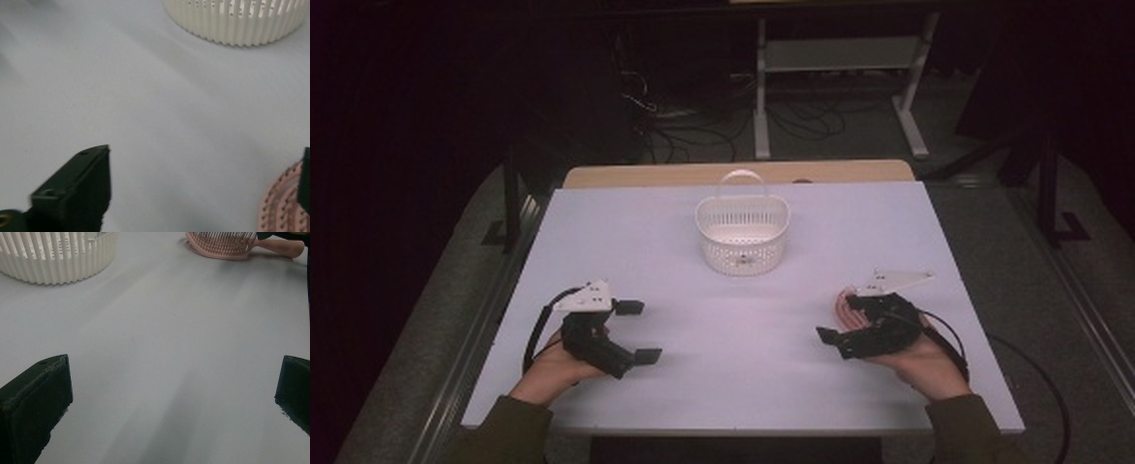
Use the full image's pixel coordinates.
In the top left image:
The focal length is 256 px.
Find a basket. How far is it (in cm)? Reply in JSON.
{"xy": [236, 19], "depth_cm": 20.6}
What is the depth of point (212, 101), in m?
0.200
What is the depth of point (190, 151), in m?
0.179
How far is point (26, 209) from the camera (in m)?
0.168
